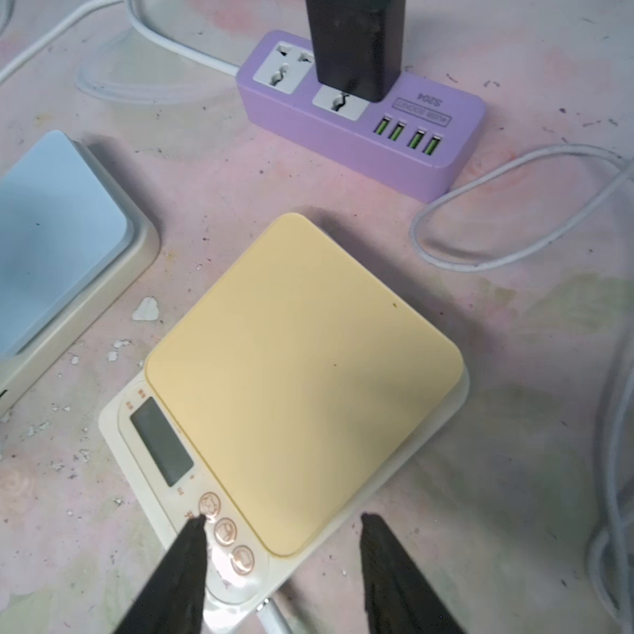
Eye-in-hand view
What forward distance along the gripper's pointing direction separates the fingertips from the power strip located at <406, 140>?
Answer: 0.166 meters
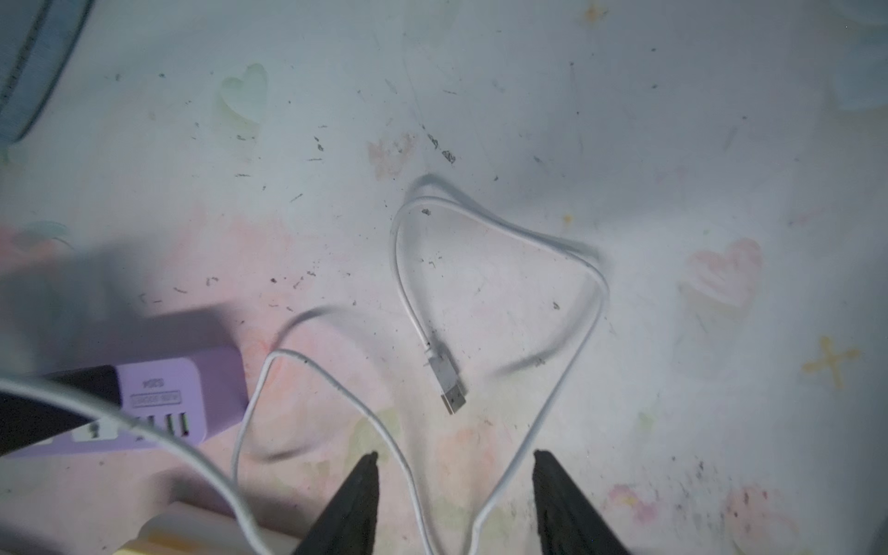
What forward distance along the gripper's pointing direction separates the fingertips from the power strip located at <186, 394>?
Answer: 0.073 meters
